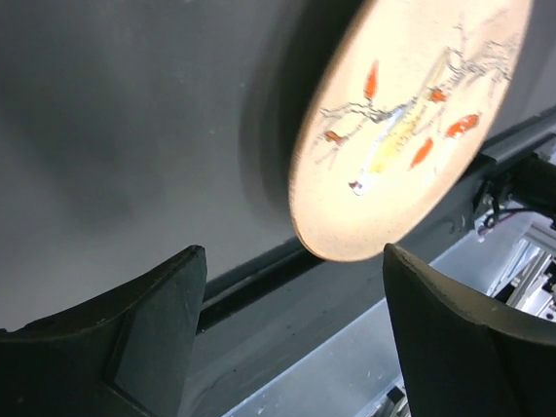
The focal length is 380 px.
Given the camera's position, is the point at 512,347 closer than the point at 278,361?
Yes

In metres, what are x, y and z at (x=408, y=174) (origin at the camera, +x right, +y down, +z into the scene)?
(0.096, -0.025, 0.277)

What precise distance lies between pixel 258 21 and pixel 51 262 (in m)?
0.124

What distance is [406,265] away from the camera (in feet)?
0.381

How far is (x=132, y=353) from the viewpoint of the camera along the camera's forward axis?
85 millimetres

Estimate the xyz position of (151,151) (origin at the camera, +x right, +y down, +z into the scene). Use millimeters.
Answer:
(-50, -22, 150)

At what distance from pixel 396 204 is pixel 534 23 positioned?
0.196m

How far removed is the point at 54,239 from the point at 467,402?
0.143m

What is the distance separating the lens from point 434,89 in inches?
9.44

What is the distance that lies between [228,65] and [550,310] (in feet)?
5.237

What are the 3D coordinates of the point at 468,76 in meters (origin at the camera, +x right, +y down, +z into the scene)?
(0.131, -0.091, 0.255)

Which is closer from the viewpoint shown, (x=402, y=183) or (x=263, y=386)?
(x=402, y=183)

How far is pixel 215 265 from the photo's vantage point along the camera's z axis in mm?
214

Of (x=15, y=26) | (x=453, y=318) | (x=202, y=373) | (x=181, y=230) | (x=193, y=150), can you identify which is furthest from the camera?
(x=202, y=373)

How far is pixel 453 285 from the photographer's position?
0.319 ft

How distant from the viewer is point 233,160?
179 mm

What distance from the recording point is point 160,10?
0.123 meters

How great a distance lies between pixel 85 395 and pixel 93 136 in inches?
3.64

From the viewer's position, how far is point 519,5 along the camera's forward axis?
222 mm

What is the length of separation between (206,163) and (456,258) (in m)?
0.470

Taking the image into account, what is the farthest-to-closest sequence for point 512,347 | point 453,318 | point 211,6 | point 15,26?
1. point 211,6
2. point 15,26
3. point 453,318
4. point 512,347

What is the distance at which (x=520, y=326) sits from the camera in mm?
68

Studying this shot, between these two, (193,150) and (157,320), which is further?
(193,150)
